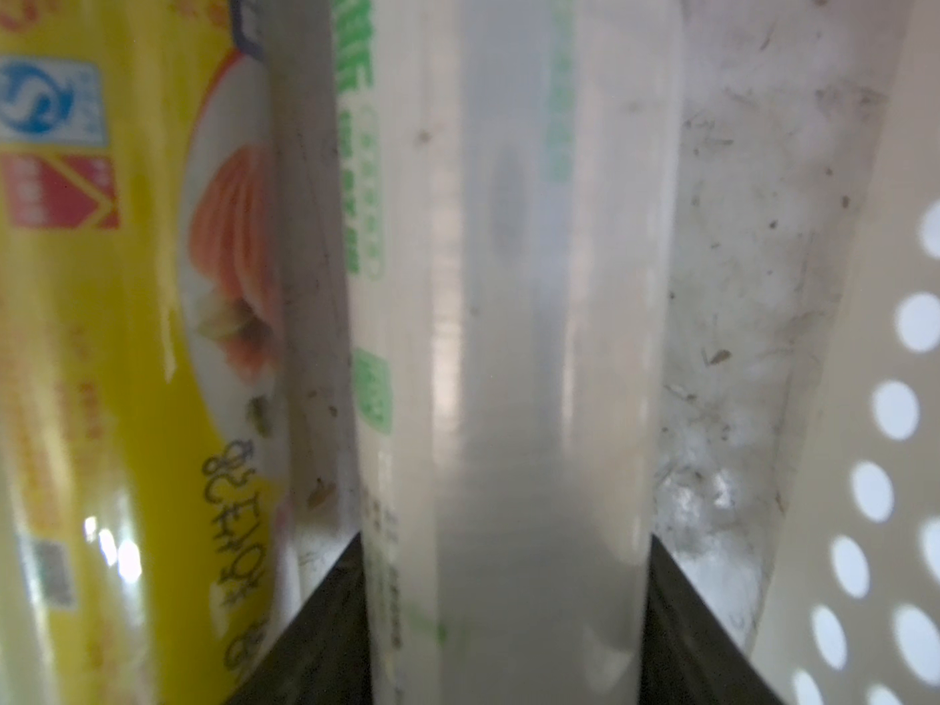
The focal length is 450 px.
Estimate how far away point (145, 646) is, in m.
0.069
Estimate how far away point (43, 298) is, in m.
0.057
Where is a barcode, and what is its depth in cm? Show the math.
Location: (47, 550)
Edge pixels: (47, 540), (60, 607)
Apparent size = √((60 − 47)² + (607 − 540)²) = 68 px
Physical size ≈ 1.0 cm
Distance = focal length × physical size ÷ apparent size = 450 × 1.0 ÷ 68 = 6.6 cm
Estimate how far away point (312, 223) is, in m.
0.092
